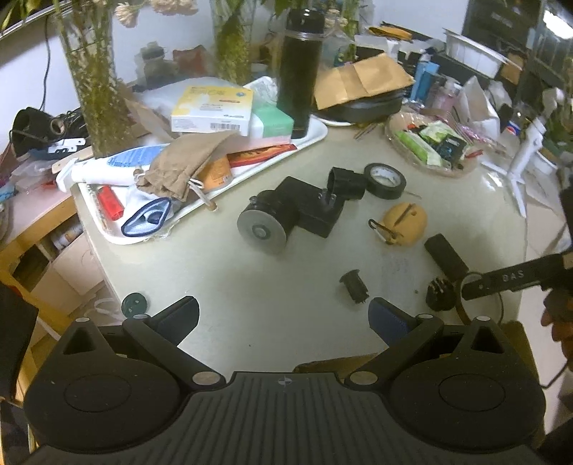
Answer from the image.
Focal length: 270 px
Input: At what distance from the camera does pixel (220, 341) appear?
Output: about 0.235 meters
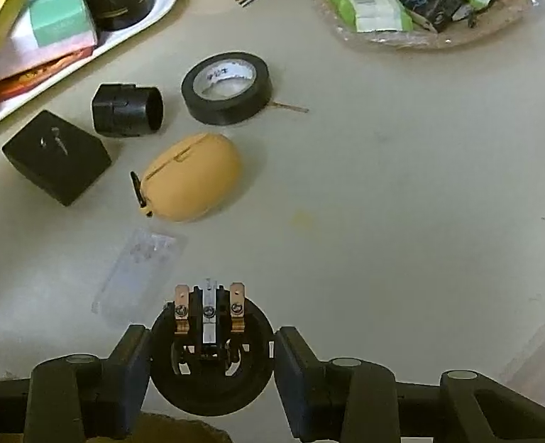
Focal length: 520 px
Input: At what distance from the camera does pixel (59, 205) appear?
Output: about 0.390 meters
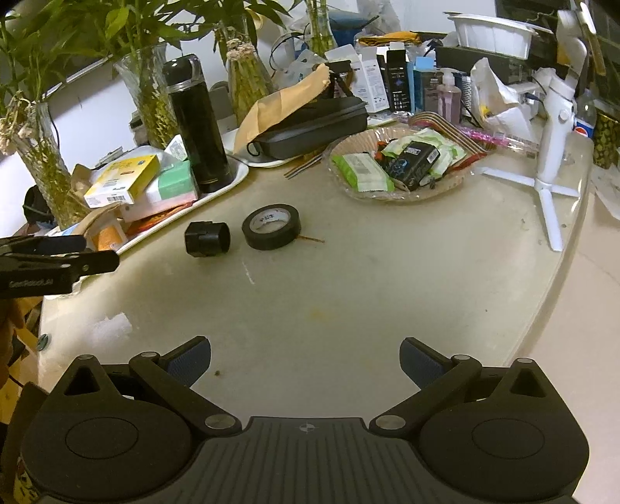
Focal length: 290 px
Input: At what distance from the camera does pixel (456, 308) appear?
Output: about 0.242 meters
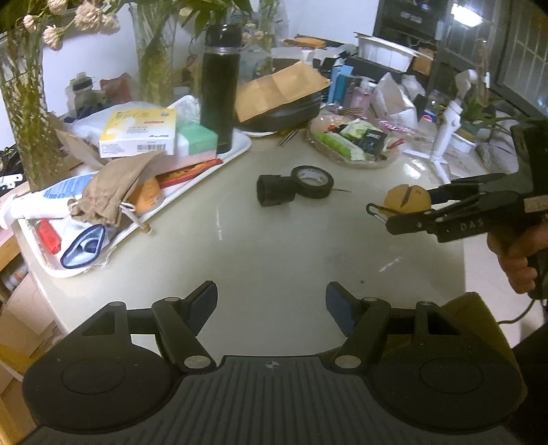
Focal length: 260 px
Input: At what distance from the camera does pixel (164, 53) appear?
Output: about 0.358 meters
